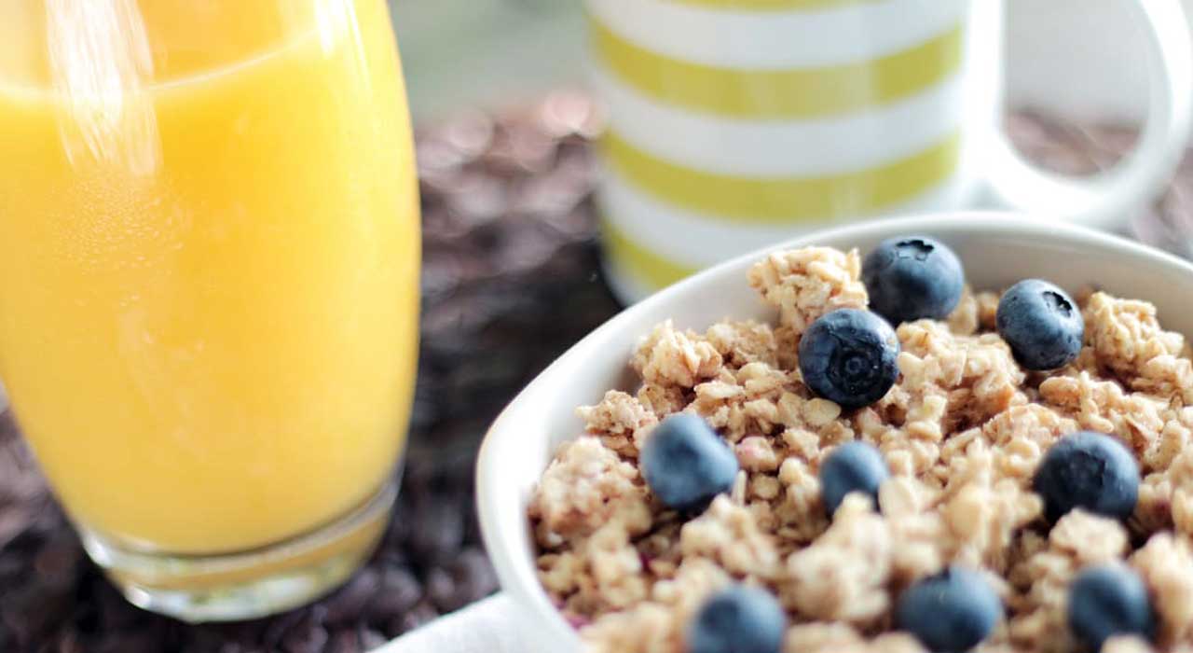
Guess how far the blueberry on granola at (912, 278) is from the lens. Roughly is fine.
35 cm

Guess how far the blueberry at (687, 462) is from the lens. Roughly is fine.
32 cm

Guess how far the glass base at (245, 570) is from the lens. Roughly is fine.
41 cm

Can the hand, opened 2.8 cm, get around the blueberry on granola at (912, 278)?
yes

